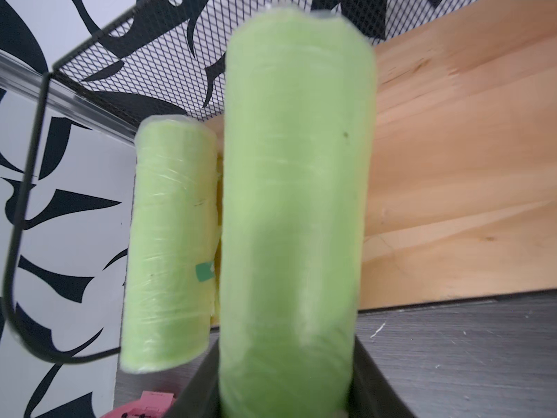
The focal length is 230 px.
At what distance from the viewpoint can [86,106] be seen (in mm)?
440

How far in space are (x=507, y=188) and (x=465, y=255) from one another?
0.037 m

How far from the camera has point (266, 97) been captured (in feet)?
0.195

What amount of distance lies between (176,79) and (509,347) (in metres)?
0.524

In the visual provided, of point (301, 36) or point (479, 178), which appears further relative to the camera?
point (479, 178)

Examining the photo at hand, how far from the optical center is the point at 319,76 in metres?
0.060

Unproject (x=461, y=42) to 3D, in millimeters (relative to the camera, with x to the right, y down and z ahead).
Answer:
(108, -92, 132)

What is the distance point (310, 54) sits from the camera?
6.0cm

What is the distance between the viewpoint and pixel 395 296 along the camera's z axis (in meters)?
0.124

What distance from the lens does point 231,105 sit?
2.59 inches

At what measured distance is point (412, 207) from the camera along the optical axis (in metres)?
0.127

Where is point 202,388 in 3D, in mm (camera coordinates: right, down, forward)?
(-20, 45, 65)

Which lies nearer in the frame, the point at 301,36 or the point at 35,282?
the point at 301,36

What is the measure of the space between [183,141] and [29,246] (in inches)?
17.10

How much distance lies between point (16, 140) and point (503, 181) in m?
0.612

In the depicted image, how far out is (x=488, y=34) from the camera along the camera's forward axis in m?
0.128

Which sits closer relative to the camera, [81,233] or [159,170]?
[159,170]
